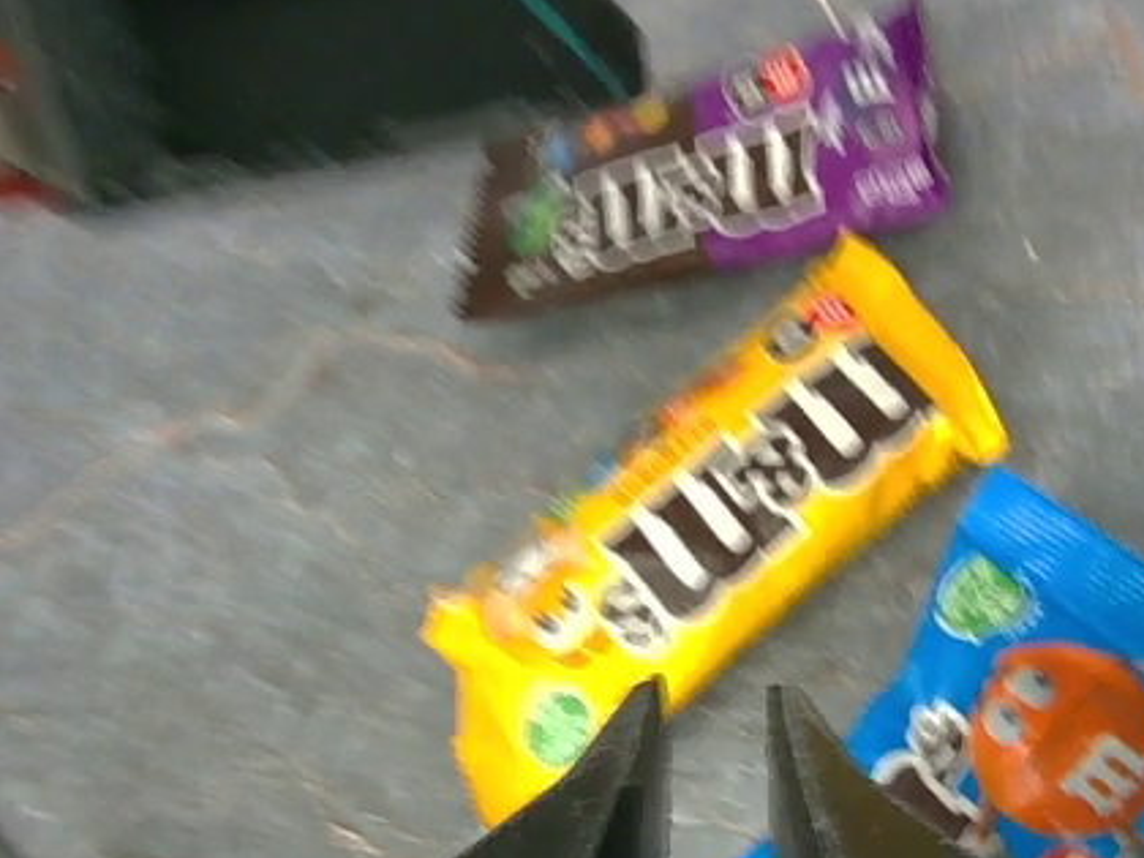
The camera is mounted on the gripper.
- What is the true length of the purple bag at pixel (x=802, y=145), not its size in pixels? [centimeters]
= 12.6
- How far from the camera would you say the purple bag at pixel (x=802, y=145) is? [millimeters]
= 242
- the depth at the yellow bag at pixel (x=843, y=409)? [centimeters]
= 20.9
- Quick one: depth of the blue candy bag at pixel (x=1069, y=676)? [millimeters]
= 167
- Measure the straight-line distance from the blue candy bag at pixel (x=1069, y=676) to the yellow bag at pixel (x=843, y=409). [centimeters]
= 7.1
